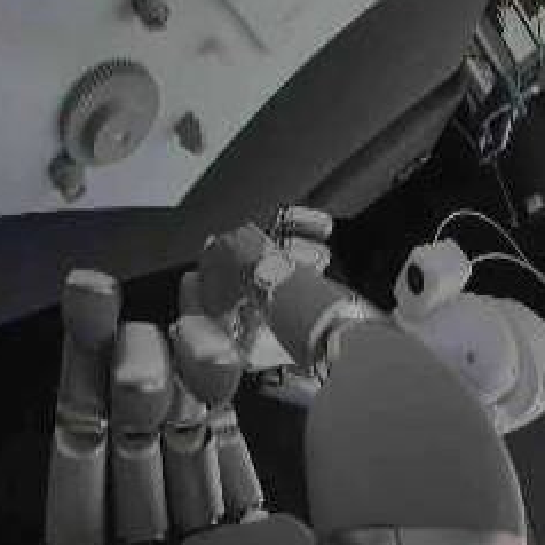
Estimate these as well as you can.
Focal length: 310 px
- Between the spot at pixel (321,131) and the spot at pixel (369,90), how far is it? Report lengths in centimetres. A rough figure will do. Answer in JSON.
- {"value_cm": 9}
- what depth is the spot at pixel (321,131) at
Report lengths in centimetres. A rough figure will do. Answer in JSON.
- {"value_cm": 46}
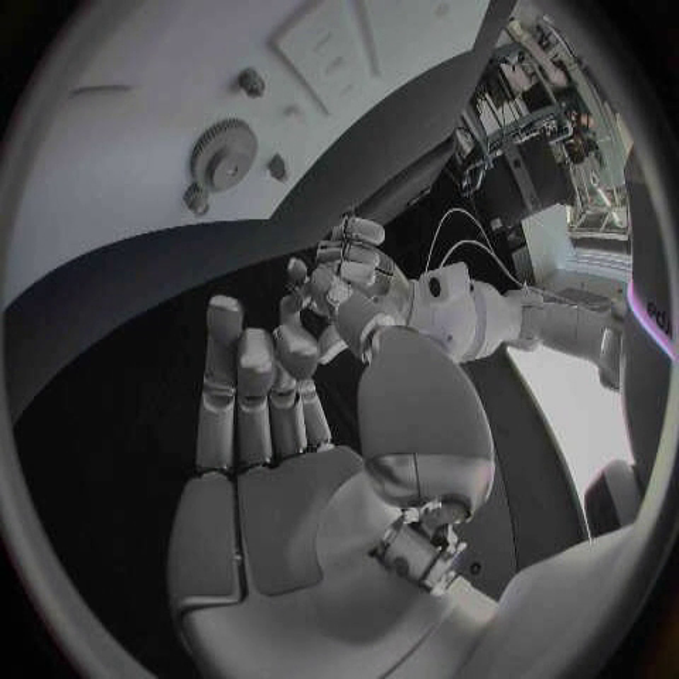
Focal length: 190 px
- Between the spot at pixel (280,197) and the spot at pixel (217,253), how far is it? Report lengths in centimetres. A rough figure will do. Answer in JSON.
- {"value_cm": 13}
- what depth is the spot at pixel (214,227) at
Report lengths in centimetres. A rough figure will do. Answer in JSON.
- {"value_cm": 21}
